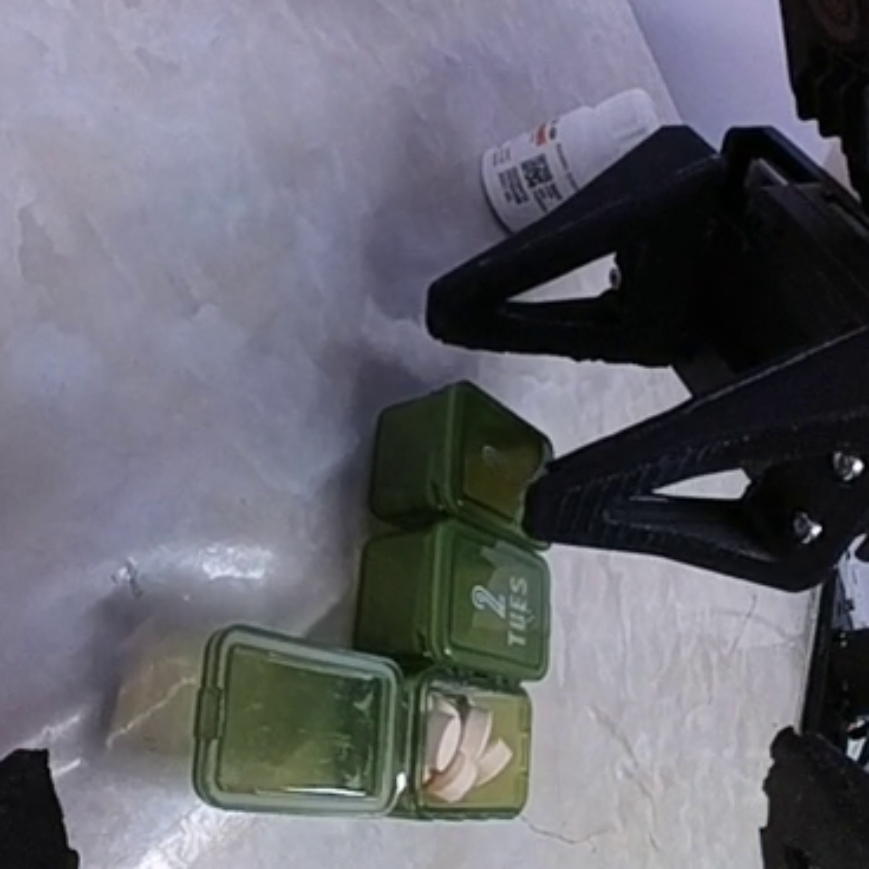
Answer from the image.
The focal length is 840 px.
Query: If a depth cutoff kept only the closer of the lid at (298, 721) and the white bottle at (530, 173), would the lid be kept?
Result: yes
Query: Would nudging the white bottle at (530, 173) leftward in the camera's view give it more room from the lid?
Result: no
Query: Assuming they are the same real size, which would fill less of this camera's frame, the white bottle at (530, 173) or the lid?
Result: the white bottle
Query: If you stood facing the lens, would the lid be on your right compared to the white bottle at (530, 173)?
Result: yes
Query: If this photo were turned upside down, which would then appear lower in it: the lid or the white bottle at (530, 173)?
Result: the white bottle
